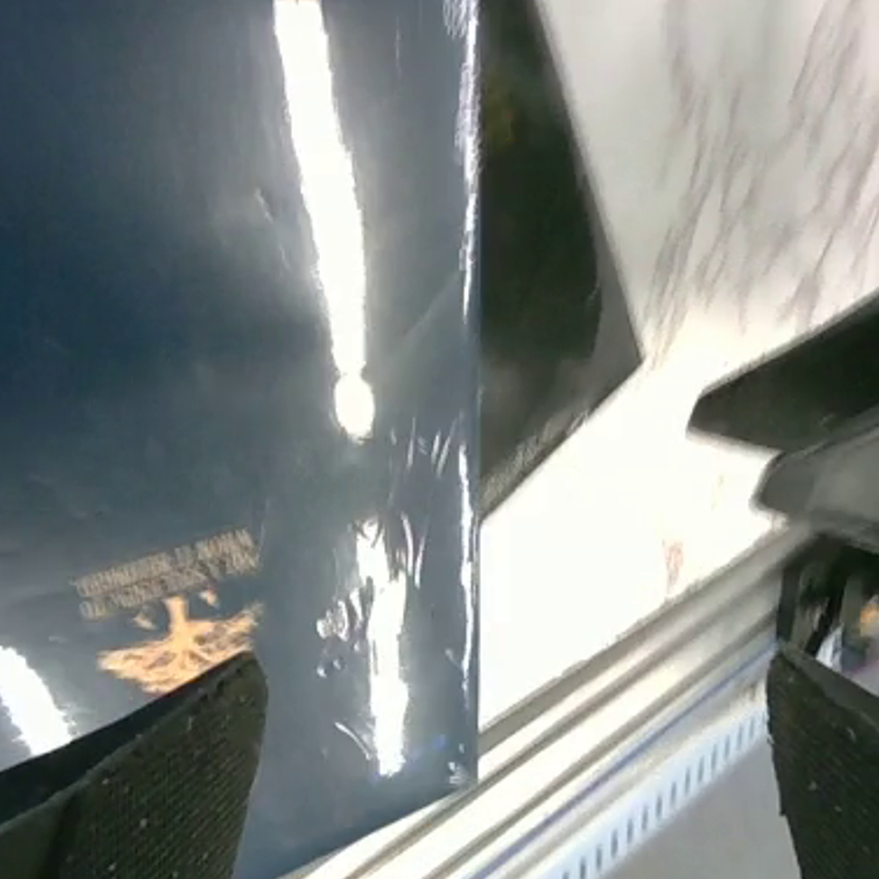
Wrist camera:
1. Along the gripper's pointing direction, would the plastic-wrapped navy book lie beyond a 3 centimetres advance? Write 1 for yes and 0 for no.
1
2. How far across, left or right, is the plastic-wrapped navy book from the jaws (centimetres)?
left: 6.5 centimetres
